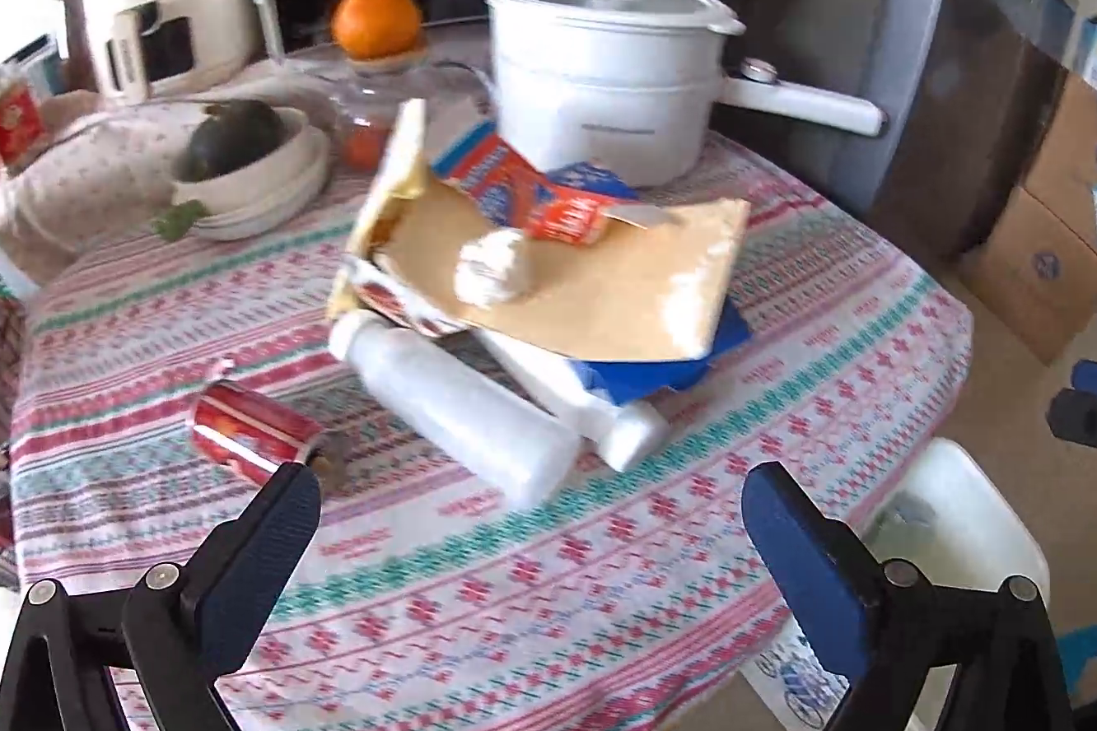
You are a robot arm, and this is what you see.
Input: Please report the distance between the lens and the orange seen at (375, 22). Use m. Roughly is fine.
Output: 0.37
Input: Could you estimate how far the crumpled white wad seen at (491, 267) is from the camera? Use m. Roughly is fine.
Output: 0.25
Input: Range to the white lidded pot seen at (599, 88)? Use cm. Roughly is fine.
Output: 38
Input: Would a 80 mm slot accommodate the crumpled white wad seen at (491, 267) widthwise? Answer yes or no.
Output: Yes.
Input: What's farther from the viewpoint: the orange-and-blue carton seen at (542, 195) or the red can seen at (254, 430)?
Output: orange-and-blue carton
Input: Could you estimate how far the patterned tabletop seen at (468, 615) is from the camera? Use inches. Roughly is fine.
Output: 9
